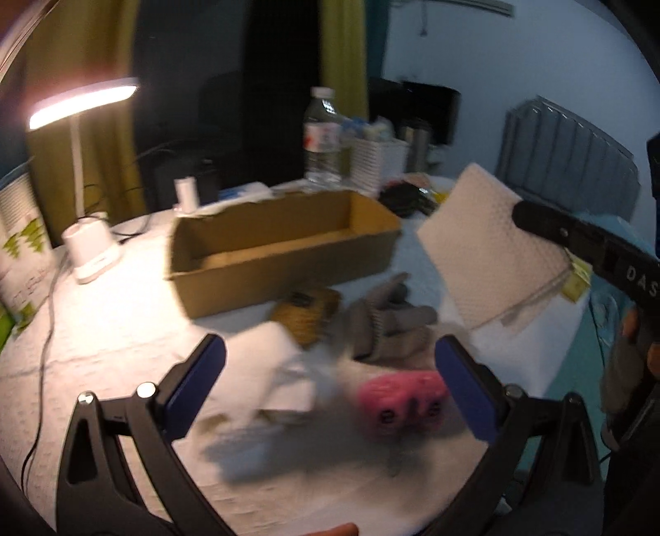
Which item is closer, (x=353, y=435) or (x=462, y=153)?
(x=353, y=435)

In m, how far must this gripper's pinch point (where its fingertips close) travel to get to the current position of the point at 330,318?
0.129

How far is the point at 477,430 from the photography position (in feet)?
0.213

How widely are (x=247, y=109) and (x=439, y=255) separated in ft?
3.158

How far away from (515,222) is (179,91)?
923mm

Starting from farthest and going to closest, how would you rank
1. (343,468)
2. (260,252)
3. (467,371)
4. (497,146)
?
(497,146) → (260,252) → (343,468) → (467,371)

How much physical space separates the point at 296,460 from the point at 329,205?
1.064 ft

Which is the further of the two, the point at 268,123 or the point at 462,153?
the point at 462,153

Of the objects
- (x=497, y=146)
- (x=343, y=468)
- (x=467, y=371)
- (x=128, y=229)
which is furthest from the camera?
(x=497, y=146)

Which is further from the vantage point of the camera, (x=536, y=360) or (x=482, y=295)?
(x=536, y=360)

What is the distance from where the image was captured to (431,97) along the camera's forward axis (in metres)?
1.422

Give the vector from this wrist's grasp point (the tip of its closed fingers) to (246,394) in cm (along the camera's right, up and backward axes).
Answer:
(-5.1, -4.6, -0.8)

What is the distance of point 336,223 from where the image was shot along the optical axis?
0.388m

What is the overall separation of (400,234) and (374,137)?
0.998 ft

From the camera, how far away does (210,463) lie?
132 mm

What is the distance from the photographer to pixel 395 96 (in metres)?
1.462

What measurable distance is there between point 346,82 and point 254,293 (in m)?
1.003

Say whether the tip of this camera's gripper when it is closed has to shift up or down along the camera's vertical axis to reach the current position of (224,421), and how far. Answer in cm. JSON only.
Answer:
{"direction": "down", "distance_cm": 7.0}

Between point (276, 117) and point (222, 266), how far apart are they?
3.150ft

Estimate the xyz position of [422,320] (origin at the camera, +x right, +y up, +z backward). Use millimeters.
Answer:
(94, -54, -237)

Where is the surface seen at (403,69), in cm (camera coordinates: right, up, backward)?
(63.3, 165.2, -157.2)

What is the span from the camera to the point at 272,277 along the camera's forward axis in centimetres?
24.7

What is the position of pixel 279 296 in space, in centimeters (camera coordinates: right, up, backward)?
(-5.3, -3.2, -27.2)

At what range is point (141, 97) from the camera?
0.465 metres

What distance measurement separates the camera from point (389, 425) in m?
0.153

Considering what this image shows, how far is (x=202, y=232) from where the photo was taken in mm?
307

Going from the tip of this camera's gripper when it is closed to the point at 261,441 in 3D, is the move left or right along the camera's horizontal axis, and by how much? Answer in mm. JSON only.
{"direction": "left", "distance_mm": 50}
